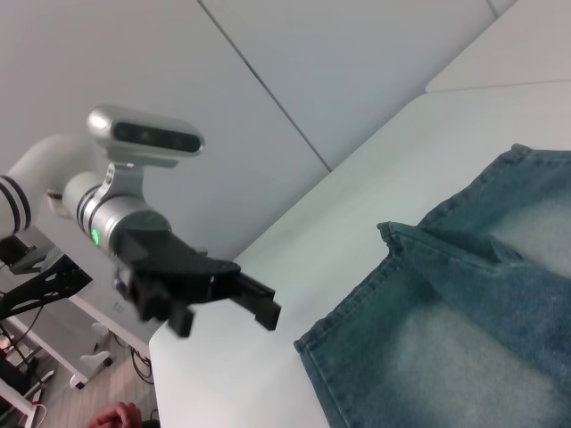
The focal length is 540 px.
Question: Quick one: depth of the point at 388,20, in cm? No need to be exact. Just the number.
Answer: 87

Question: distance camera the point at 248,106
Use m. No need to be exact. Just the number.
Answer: 0.84

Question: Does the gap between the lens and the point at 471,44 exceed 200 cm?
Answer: No

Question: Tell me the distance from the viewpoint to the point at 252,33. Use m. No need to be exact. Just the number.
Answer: 0.81

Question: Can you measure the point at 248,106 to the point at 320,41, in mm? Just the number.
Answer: 153

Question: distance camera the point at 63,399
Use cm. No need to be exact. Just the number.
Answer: 277

